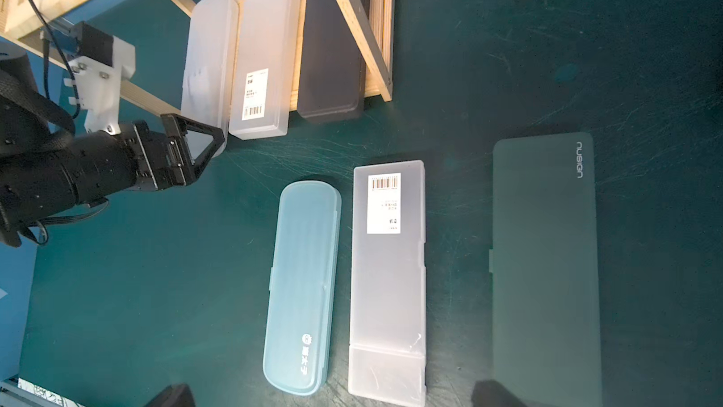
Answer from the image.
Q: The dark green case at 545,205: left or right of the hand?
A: right
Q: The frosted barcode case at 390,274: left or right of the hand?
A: right
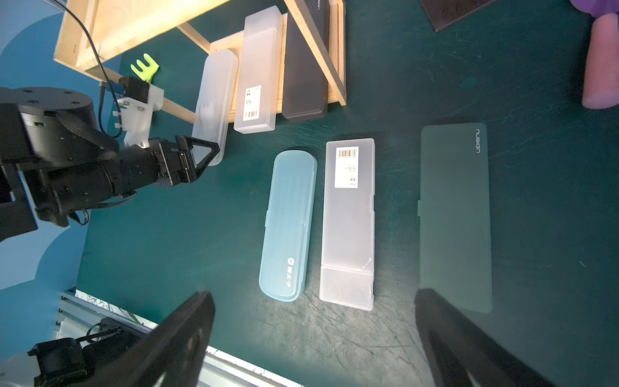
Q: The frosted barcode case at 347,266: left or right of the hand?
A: right
